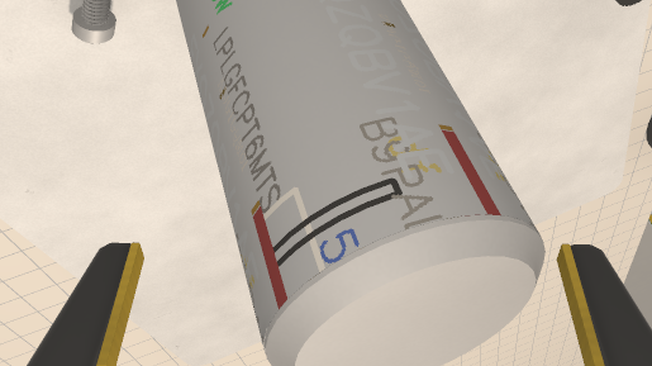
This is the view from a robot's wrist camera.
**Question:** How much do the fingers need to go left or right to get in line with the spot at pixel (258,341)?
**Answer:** 5.2 cm left

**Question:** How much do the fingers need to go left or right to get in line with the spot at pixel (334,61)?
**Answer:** 0.3 cm left

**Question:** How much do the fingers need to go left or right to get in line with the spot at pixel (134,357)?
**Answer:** 11.6 cm left

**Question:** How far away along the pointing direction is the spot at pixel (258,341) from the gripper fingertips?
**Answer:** 13.6 cm

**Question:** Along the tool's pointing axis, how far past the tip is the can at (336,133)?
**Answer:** 0.7 cm

